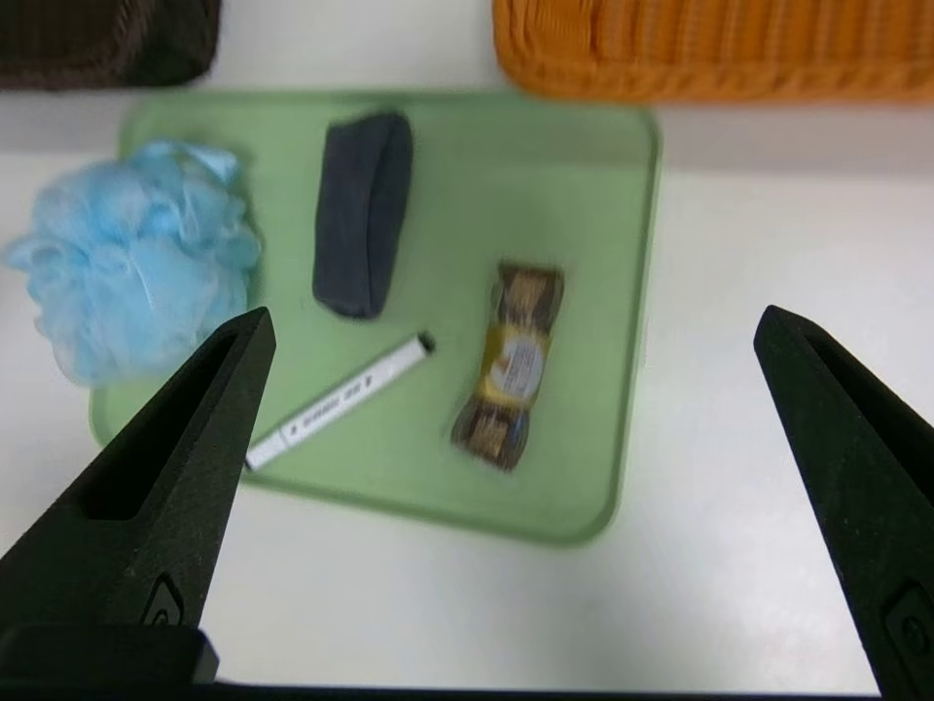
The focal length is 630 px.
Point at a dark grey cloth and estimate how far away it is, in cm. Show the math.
Pixel: (369, 144)
Edge pixels: (348, 317), (373, 115)
Apparent size = √((373 - 348)² + (317 - 115)²) = 204 px
Real size ≈ 12.1 cm
Distance = focal length × real size / apparent size = 630 × 12.1 / 204 = 37.4 cm
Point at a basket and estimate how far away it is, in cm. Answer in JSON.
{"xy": [857, 47], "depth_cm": 33.1}
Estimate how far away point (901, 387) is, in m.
0.33
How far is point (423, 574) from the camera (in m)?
0.40
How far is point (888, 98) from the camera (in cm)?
25.6
